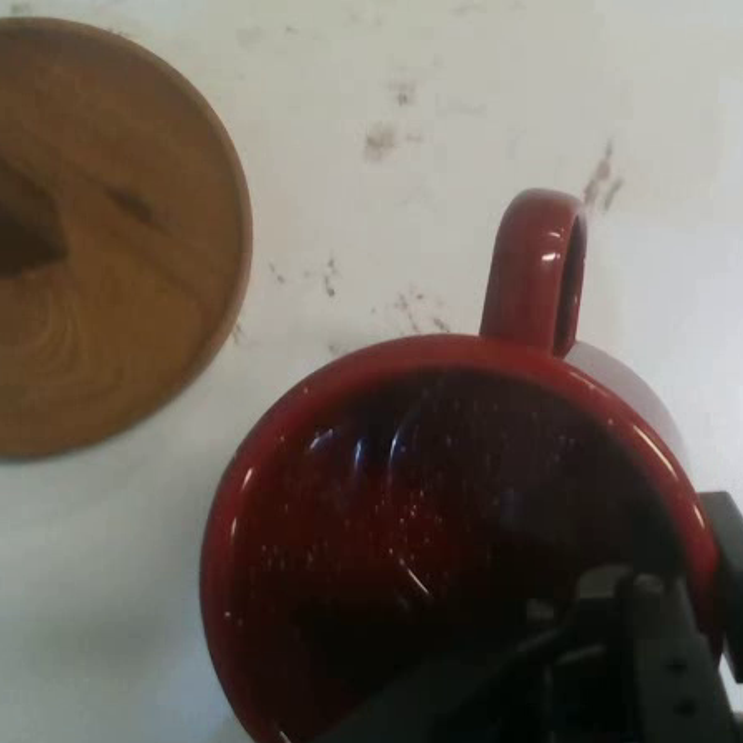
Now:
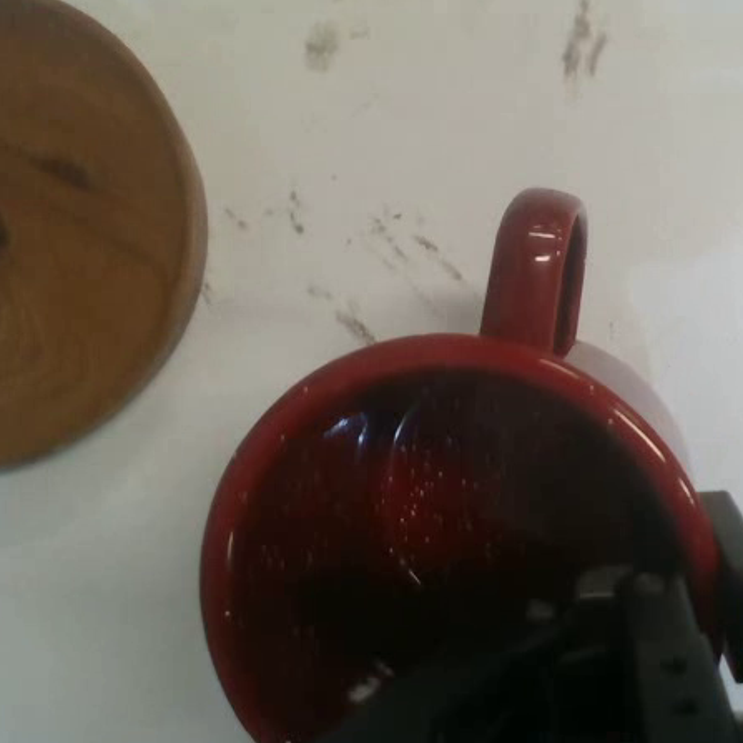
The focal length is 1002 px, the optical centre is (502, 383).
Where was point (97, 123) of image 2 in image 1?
[172, 169]
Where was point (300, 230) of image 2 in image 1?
[331, 293]
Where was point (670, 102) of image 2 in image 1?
[667, 244]
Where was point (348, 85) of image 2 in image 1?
[396, 178]
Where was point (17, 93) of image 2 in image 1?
[104, 129]
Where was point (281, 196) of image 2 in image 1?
[320, 261]
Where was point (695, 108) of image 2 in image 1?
[687, 254]
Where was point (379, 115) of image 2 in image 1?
[419, 208]
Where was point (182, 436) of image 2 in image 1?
[189, 457]
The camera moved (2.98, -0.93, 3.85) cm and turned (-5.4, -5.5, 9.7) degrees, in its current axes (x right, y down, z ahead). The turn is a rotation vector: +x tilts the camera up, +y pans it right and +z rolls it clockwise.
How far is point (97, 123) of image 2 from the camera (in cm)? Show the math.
In image 1: (172, 169)
Lens distortion: small
With the camera's turn undone = (172, 169) rotated by (5.4, 5.5, -9.7) degrees = (231, 127)
Disparity in x = 231 − 97 = 134 px
Pixels from centre = 231 − 502 = -271 px
Depth = (focal length × move right − pixels from centre × move ahead) ÷ disparity = (1002 × 2.98 − (-271) × 3.85) ÷ 134 = (2985.96 − (-1043.35)) ÷ 134 = 4029.31 ÷ 134 = 30.1 cm
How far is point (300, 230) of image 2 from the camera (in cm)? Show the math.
In image 1: (331, 293)
Lens distortion: small
With the camera's turn undone = (331, 293) rotated by (5.4, 5.5, -9.7) degrees = (406, 221)
Disparity in x = 406 − 300 = 106 px
Pixels from centre = 406 − 502 = -96 px
Depth = (focal length × move right − pixels from centre × move ahead) ÷ disparity = (1002 × 2.98 − (-96) × 3.85) ÷ 106 = (2985.96 − (-369.6)) ÷ 106 = 3355.56 ÷ 106 = 31.7 cm
